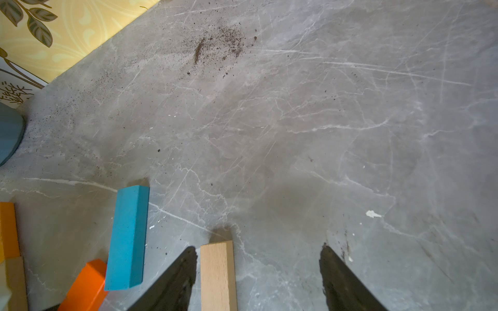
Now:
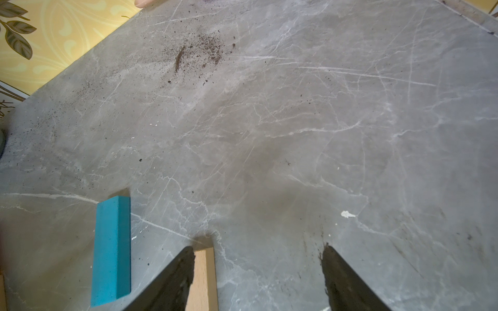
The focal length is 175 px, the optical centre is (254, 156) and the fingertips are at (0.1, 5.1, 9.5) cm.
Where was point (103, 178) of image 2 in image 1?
[121, 167]
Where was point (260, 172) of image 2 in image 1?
[281, 168]
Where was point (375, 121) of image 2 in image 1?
[405, 120]
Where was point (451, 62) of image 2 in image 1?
[489, 61]
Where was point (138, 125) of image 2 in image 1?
[156, 116]
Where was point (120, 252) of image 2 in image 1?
[136, 241]
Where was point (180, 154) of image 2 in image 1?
[199, 146]
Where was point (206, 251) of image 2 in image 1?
[226, 243]
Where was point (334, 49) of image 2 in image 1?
[361, 44]
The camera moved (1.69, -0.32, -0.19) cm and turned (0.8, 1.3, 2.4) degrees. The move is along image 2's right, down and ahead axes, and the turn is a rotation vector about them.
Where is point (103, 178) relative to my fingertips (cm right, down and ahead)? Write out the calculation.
Match in image 1: (121, 167)
Lens distortion: small
Corrected for the turn = (121, 167) rotated by (-0.8, -1.3, -2.4) degrees = (115, 175)
Shift in x = 115 − 103 = 12 px
Pixels from centre = 115 − 254 = -139 px
Depth = (focal length × move right − pixels from centre × move ahead) ÷ shift = (175 × 1.69 − (-139) × (-0.19)) ÷ 12 = (295.75 − 26.41) ÷ 12 = 269.34 ÷ 12 = 22.4 cm
Right of the camera ≈ -19.5 cm
Down from the camera ≈ 2.6 cm
Offset = (right, down, depth) − fingertips = (-19.5, 2.6, 22.4) − (0.1, 5.1, 9.5) = (-19.6, -2.5, 12.9) cm
Would closing now pinch that exact spot? no
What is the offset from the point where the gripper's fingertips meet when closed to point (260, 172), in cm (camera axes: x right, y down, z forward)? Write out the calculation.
Match in image 1: (281, 168)
Lens distortion: small
Corrected for the turn = (281, 168) rotated by (-0.8, -1.3, -2.4) degrees = (278, 169)
Shift in x = 278 − 260 = 18 px
Pixels from centre = 278 − 254 = 24 px
Depth = (focal length × move right − pixels from centre × move ahead) ÷ shift = (175 × 1.69 − 24 × (-0.19)) ÷ 18 = (295.75 − (-4.56)) ÷ 18 = 300.31 ÷ 18 = 16.7 cm
Right of the camera = (x − centre x) × depth ÷ focal length = (260 − 254) × 16.7 ÷ 175 = 0.6 cm
Down from the camera = (y − centre y) × depth ÷ focal length = (172 − 156) × 16.7 ÷ 175 = 1.5 cm
Offset = (right, down, depth) − fingertips = (0.6, 1.5, 16.7) − (0.1, 5.1, 9.5) = (0.5, -3.6, 7.2) cm
Would closing now pinch that exact spot? no
